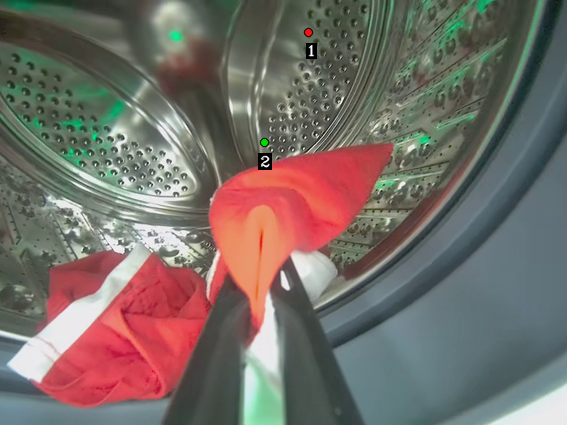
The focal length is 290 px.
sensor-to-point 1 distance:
0.344 metres
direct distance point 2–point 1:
0.139 metres
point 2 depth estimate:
0.402 metres
